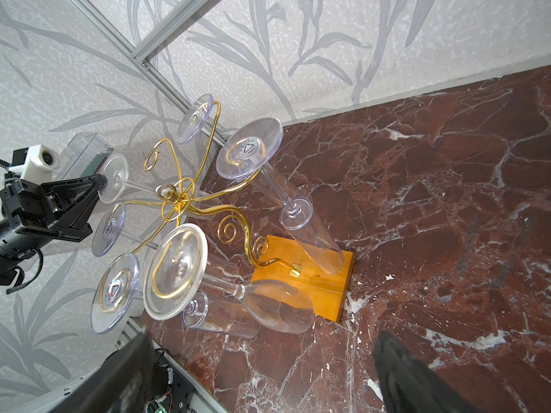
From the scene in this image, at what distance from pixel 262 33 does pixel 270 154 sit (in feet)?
1.729

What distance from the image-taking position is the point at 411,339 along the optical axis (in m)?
0.359

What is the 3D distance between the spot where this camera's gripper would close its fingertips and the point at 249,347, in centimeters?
46.2

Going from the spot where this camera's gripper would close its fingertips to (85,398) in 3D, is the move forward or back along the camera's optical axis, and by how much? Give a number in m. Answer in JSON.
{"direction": "back", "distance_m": 0.035}

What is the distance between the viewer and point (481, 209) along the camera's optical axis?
1.277 feet

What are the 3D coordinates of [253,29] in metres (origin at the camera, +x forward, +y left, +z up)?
(0.575, 0.056, 0.409)

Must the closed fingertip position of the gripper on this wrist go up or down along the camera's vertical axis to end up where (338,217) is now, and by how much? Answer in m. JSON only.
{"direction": "up", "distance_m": 0.028}

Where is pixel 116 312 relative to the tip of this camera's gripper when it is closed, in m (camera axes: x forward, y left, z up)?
(0.107, 0.137, -0.039)

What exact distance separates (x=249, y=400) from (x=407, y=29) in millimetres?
751

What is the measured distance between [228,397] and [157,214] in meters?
0.612

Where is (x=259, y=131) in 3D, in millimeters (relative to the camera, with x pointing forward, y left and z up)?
(220, 16, 66)

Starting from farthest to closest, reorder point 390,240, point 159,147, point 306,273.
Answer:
point 159,147 → point 306,273 → point 390,240

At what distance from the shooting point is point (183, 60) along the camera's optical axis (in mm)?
718

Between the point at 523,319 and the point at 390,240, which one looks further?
the point at 390,240

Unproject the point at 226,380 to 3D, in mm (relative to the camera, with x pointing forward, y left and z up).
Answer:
(484, 106, -345)

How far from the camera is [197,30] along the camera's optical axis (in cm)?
61.9

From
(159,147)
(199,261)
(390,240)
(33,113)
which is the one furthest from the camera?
(159,147)

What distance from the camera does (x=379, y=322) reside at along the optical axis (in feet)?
1.279

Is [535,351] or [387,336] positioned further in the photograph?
[535,351]

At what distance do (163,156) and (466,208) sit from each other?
2.888ft

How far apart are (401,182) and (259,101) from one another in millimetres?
512

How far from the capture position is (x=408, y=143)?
1.661 feet

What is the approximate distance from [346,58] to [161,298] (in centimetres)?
61.8

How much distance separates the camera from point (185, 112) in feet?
2.923

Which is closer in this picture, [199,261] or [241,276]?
[199,261]

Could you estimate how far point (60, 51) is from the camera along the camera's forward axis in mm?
610

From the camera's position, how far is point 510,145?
16.11 inches
